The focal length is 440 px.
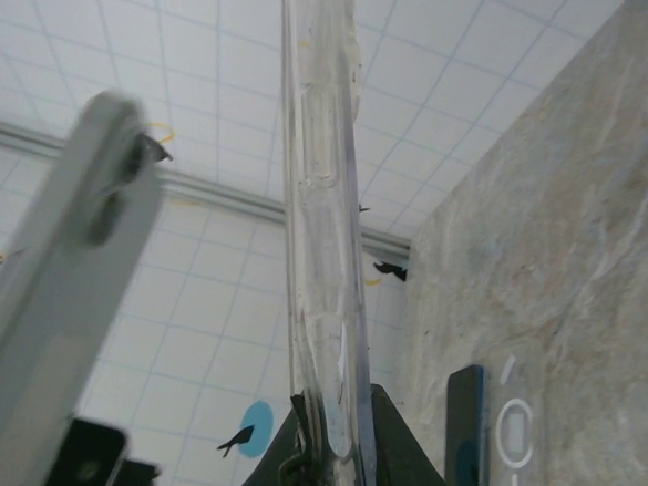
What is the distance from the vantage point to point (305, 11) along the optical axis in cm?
9.1

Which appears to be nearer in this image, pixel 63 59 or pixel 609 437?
pixel 609 437

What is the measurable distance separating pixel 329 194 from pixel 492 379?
39.2 cm

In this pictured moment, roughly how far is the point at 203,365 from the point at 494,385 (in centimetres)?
46.5

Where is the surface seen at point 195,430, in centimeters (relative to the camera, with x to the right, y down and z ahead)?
(-19.5, 28.4, 65.5)

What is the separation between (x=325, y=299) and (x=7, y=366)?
0.072 meters

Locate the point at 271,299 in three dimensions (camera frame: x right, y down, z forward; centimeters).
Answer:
(-9.2, 10.0, 77.0)

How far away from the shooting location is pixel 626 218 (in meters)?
0.303

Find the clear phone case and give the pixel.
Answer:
(322,207)

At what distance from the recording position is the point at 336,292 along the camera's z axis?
0.077 metres

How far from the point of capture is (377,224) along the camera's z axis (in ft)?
2.698

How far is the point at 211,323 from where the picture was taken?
72.8cm

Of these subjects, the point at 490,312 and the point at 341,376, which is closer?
the point at 341,376

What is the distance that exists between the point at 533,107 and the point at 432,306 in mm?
288

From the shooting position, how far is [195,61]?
1.852 ft

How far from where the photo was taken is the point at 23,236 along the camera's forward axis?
9.6cm

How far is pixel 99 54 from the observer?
58.4 cm

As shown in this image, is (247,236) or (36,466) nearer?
(36,466)
